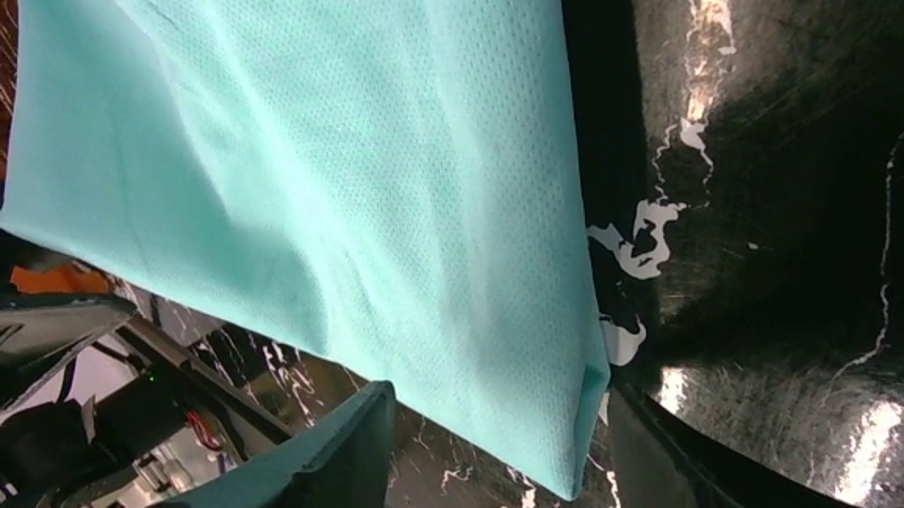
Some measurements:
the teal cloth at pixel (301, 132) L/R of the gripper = left
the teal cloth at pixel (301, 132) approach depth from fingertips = 5.4 centimeters
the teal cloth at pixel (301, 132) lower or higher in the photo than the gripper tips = higher
